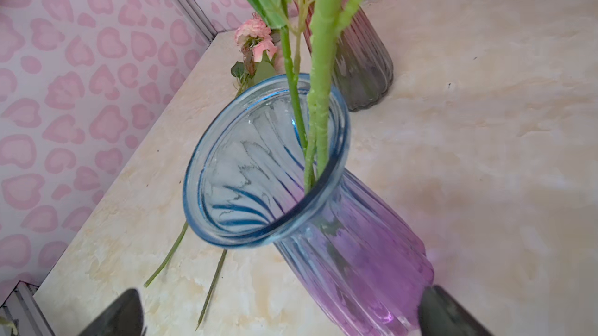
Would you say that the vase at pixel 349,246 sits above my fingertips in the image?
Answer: Yes.
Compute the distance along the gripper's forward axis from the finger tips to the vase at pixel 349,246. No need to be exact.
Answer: Roughly 0.08 m ahead of the tips.
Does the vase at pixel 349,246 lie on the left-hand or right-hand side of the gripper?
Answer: Right!
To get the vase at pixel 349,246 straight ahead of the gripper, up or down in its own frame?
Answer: It's down in the gripper's frame.
